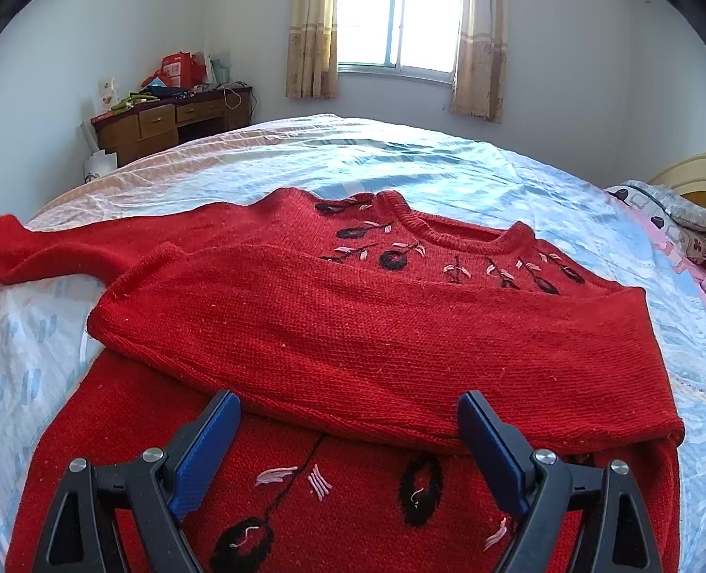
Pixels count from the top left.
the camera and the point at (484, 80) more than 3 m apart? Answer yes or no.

No

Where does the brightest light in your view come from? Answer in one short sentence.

The brightest light comes from the window at the back of the room.

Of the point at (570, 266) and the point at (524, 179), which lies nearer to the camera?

The point at (570, 266)

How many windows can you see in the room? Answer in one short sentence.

There is one window in view.

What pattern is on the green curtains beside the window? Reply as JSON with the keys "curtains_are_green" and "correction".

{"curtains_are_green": false, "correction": "The curtains beside the window are beige or tan, not green."}

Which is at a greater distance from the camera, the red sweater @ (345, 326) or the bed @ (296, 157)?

The bed

